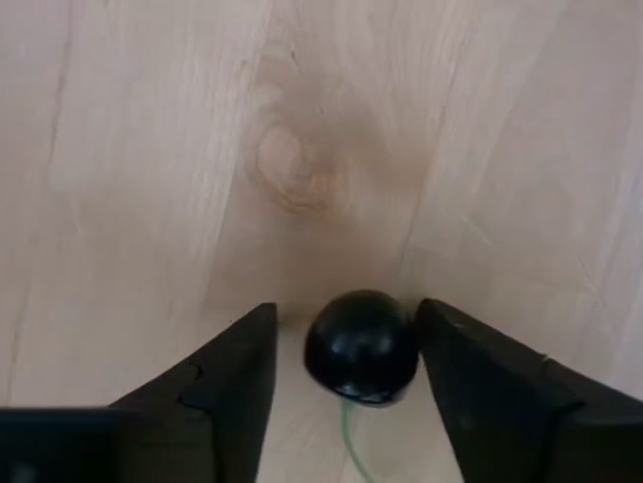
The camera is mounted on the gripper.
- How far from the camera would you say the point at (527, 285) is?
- 10.0 cm
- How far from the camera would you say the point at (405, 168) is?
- 9.7 cm
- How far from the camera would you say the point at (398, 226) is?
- 9.8 cm
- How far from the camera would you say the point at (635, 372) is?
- 10.3 cm
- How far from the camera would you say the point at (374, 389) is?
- 8.4 cm
